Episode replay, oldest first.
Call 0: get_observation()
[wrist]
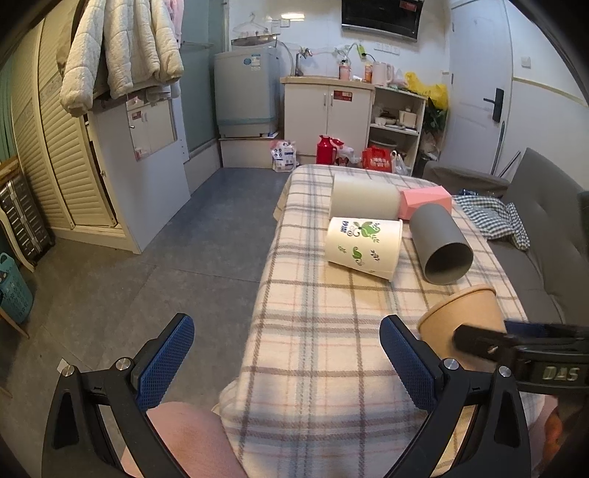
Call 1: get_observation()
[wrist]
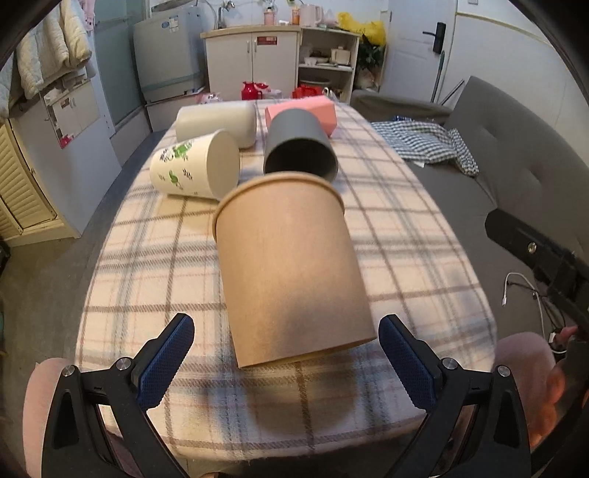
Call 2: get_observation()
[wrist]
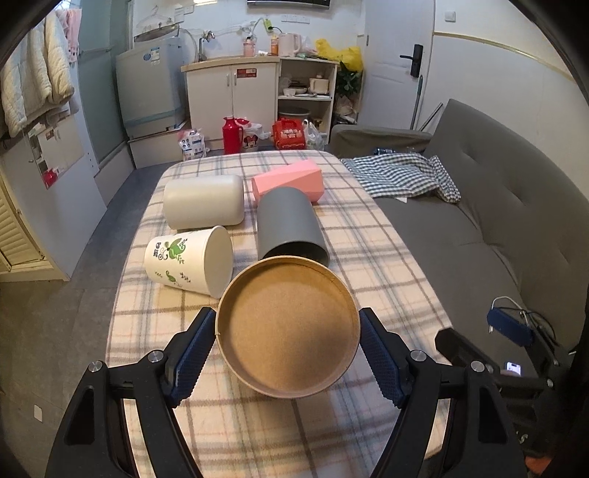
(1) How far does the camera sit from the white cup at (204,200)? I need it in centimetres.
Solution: 26.1 cm
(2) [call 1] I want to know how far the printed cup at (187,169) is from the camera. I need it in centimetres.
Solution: 18.2 cm
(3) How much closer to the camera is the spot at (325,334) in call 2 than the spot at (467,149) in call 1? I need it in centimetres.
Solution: 57.4 cm
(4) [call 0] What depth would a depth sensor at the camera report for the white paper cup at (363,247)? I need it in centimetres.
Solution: 22.7 cm
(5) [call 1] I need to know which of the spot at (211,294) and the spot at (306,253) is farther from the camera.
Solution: the spot at (211,294)
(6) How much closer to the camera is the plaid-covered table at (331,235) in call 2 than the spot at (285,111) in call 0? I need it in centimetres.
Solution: 131.2 cm
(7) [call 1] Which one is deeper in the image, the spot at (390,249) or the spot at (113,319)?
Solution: the spot at (390,249)
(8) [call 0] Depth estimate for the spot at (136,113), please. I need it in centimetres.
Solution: 78.7 cm
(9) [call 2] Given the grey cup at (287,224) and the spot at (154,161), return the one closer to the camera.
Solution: the grey cup at (287,224)
